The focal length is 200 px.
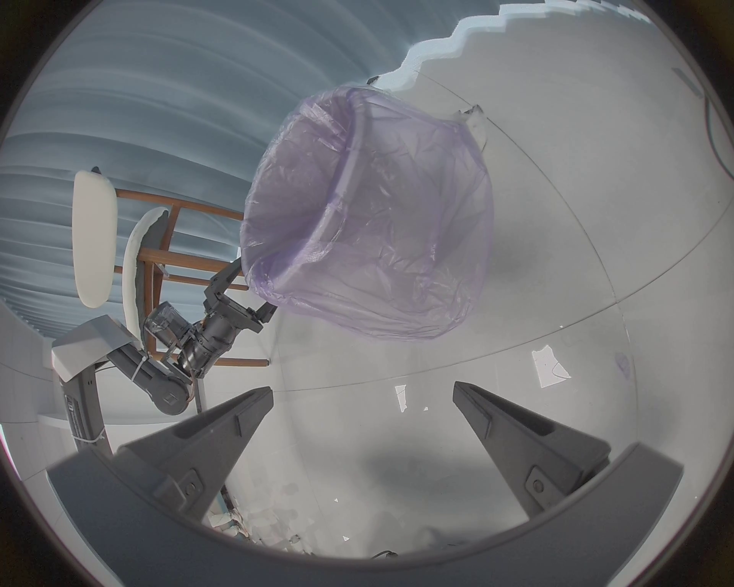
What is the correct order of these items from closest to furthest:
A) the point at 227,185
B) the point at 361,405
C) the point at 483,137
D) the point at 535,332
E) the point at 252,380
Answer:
the point at 535,332 → the point at 483,137 → the point at 361,405 → the point at 227,185 → the point at 252,380

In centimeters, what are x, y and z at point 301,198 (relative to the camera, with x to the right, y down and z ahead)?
(-9.3, -13.8, 26.0)

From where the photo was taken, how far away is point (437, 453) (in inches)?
10.23

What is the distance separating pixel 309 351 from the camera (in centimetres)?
51.3

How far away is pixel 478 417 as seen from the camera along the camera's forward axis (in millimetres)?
69

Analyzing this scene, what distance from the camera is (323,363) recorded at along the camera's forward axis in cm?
46.7

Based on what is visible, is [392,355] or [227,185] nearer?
[392,355]

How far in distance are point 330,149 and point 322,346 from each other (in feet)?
1.37

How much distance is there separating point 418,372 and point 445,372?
0.154ft

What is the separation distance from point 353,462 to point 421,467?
0.18 m

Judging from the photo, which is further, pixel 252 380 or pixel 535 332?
pixel 252 380

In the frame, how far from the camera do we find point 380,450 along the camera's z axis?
33.0cm

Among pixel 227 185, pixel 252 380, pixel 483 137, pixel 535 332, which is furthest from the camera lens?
pixel 252 380

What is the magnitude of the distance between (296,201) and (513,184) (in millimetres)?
332

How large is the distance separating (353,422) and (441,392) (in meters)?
0.22

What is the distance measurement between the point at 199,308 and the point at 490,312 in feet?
6.56

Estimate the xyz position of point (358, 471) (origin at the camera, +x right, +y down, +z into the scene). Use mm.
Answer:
(-18, 407, 358)

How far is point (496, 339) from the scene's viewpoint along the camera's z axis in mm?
235

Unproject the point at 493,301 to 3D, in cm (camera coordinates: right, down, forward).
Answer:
(17.9, 1.0, 24.7)

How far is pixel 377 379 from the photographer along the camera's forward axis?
358 millimetres

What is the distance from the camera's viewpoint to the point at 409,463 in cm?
28.6

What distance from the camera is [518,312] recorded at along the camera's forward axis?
222mm
